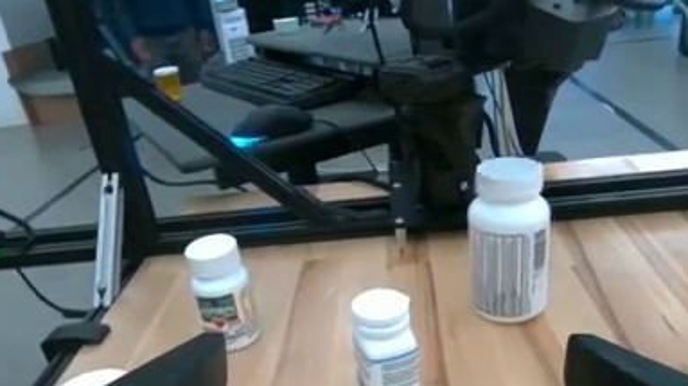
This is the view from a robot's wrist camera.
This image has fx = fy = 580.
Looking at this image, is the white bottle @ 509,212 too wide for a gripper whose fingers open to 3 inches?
No.
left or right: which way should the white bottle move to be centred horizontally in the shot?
Left.
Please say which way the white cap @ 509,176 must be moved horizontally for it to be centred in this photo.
Left.
